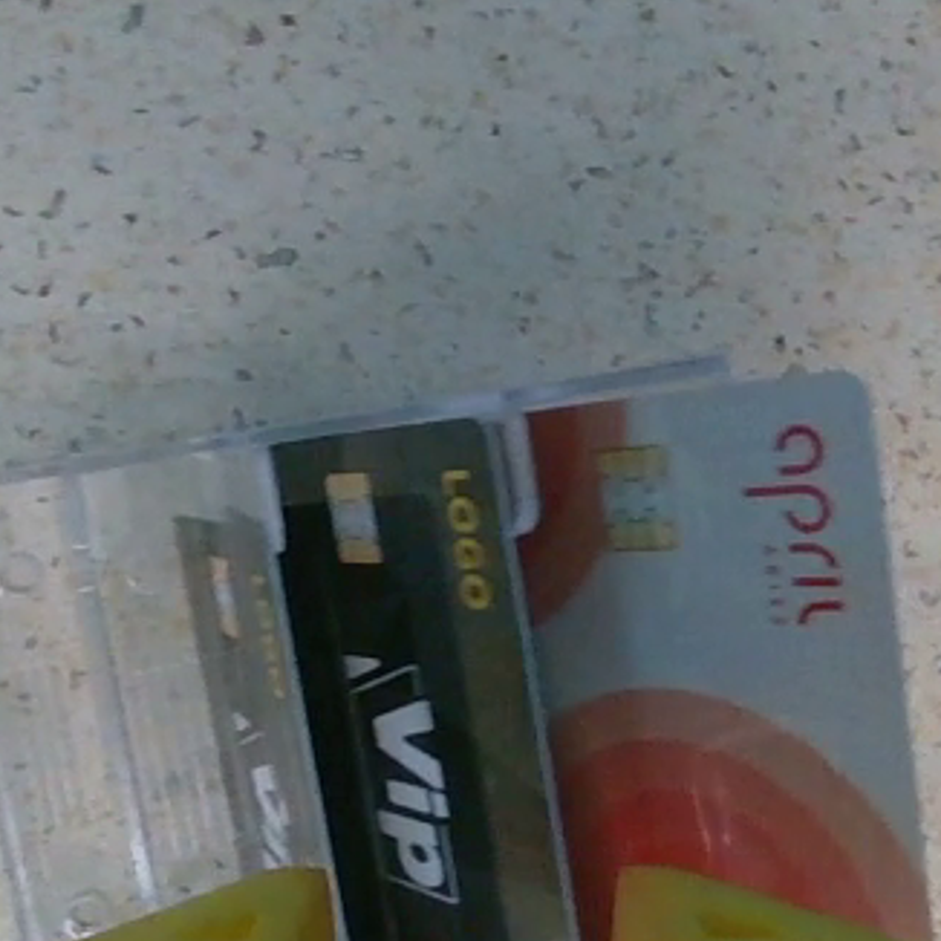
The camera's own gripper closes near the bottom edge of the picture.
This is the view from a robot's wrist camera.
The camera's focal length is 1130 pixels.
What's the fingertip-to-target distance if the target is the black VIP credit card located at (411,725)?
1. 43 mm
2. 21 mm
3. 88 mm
1
